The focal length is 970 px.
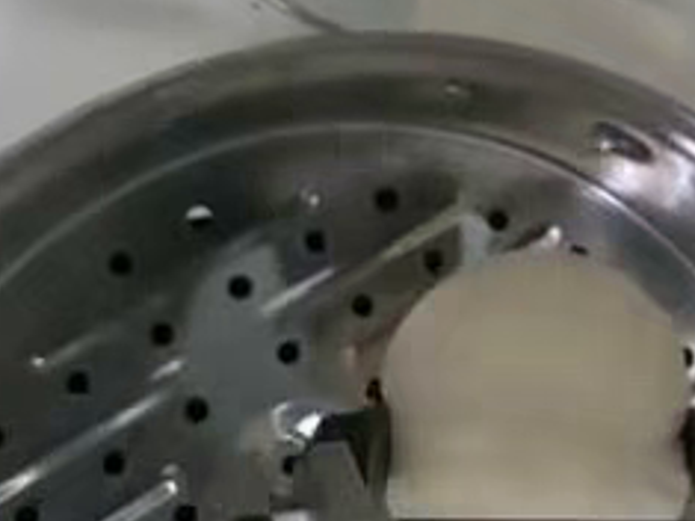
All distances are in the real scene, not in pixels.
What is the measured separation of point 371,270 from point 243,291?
0.036 meters

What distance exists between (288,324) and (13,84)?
0.208 m

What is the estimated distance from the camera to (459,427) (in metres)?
0.223

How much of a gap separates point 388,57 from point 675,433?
0.360 ft

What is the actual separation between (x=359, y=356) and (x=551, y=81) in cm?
10.0

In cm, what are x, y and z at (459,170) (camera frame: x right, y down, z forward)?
(3.4, -2.7, 28.5)

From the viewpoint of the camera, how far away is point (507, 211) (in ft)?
0.937

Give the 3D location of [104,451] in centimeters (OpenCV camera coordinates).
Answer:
(-6.3, 5.0, 27.5)

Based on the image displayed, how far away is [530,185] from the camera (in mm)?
281

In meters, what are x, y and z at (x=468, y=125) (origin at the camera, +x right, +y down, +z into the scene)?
(0.034, -0.037, 0.263)

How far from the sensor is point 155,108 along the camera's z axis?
0.216 metres

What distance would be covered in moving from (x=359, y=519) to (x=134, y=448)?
132 millimetres

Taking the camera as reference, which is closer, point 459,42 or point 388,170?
point 459,42

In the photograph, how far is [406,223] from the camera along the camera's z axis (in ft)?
0.946

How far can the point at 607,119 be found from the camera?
0.754 ft

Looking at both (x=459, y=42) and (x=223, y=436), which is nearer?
(x=459, y=42)

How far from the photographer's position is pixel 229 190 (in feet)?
0.928

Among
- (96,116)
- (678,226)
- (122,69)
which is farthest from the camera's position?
(122,69)

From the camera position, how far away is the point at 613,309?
22.6 cm

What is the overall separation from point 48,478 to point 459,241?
0.128 metres

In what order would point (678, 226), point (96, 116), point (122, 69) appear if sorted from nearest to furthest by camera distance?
1. point (96, 116)
2. point (678, 226)
3. point (122, 69)

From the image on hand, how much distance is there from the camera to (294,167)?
0.283m

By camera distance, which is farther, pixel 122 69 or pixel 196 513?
pixel 122 69
